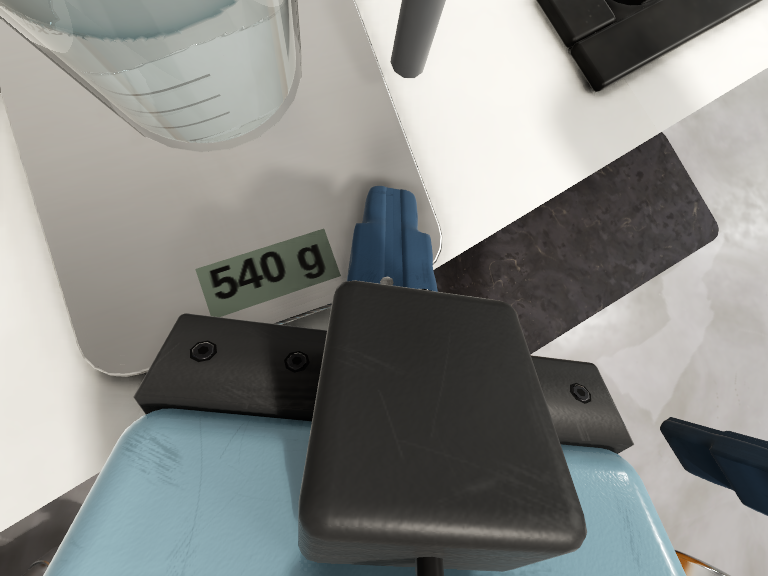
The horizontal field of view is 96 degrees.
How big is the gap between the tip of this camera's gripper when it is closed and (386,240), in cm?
4.0

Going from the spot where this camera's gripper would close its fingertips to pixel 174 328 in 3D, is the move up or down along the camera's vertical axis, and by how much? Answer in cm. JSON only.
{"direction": "down", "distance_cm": 4.0}

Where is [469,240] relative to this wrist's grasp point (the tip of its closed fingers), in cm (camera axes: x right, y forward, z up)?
(4.6, 3.7, -0.6)

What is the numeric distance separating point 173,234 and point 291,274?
5.5cm

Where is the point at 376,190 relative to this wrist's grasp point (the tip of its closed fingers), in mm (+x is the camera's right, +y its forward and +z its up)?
(-4, -15, 7)

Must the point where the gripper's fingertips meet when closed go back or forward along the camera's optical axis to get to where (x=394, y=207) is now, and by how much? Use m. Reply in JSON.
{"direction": "back", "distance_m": 0.021}

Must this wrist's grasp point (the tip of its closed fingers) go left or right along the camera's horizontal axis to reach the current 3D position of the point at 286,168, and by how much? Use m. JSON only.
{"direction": "left", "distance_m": 0.048}

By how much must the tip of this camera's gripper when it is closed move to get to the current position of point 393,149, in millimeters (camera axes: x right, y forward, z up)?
(3, 18, 37)

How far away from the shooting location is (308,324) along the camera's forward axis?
176 millimetres

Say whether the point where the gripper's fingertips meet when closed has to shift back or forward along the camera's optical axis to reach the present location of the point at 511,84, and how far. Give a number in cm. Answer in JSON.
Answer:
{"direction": "forward", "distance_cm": 5.0}

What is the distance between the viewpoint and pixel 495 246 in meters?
1.16

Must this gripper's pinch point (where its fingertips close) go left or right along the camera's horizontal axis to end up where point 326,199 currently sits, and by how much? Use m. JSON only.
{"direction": "left", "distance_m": 0.029}

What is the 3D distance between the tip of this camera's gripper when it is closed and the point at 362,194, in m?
0.02

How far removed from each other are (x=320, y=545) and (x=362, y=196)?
0.491ft

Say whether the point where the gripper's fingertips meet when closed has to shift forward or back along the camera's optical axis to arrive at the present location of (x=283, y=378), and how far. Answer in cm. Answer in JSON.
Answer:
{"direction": "back", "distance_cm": 8.9}

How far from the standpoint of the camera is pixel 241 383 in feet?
0.21

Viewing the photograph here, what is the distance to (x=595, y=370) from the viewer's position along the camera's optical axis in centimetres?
8.1

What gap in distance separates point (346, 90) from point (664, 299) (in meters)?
1.47

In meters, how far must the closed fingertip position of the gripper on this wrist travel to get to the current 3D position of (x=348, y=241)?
0.02

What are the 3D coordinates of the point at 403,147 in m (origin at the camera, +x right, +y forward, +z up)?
(0.010, 0.173, 0.070)
